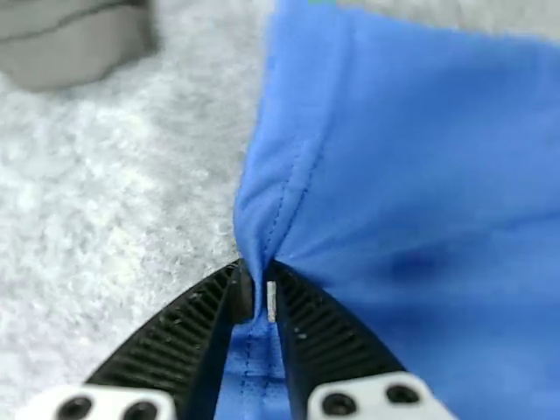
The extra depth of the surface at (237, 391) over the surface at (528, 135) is 2 cm.
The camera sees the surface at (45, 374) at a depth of 17 cm.
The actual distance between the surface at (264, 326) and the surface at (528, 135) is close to 10 cm.
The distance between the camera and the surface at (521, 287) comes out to 12 cm.
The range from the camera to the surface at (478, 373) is 13 cm.
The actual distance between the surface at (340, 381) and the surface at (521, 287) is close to 8 cm.
